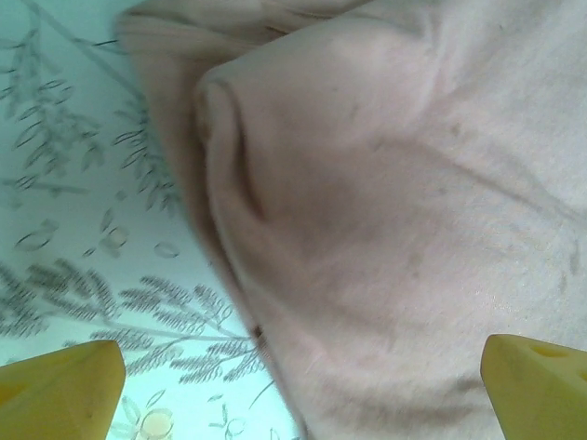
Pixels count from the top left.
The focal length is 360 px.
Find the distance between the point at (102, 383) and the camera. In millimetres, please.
86mm.
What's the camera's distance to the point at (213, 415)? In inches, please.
Roughly 5.3in from the viewpoint.
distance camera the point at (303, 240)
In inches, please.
That's 5.2in.
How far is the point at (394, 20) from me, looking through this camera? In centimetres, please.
The depth is 14.1cm.
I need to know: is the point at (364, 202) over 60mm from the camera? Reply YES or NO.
YES
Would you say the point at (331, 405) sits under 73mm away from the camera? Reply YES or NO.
NO
